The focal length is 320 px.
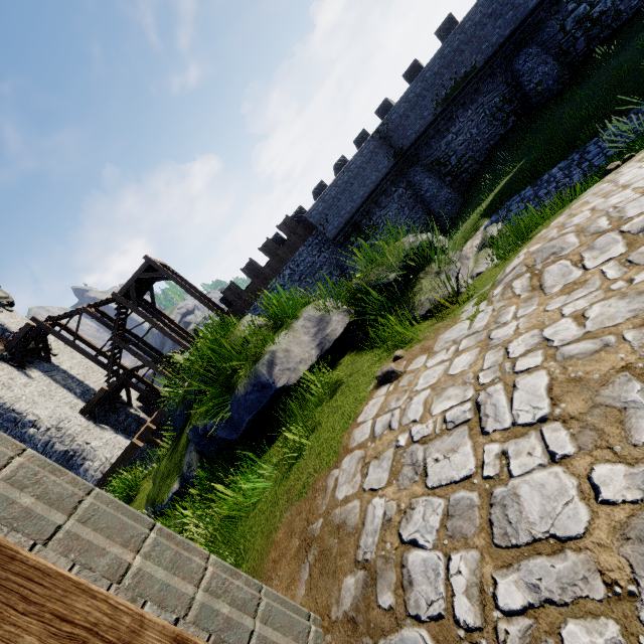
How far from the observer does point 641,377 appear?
1.43 metres

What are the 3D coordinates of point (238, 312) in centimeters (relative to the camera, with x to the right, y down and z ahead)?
(-578, -67, 2242)

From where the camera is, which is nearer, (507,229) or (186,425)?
(507,229)

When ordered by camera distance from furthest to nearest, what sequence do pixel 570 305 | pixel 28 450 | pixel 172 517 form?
pixel 172 517, pixel 570 305, pixel 28 450

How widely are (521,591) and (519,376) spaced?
110 centimetres

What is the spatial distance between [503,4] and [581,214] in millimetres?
22760

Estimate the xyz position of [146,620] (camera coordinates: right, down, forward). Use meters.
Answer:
(-0.72, 1.22, 1.32)

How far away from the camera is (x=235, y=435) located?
491 centimetres

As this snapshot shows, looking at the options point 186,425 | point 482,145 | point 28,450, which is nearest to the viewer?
point 28,450

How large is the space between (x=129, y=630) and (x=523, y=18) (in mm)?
27058

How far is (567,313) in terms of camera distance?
7.17 ft

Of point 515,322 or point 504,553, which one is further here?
point 515,322

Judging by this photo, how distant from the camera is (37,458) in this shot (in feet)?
5.09

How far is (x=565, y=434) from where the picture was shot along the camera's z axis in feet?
4.95

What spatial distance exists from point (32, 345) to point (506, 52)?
35.1 m

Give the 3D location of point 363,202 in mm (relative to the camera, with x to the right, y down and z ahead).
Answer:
(3019, -8621, 23281)

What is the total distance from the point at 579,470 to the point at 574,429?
0.20 m

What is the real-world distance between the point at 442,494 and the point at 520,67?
25685 mm

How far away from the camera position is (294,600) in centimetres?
219

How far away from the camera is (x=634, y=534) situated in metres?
1.10

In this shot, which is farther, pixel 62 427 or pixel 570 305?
pixel 62 427

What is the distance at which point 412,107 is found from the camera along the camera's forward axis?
851 inches

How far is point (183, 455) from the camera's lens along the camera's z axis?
577 cm
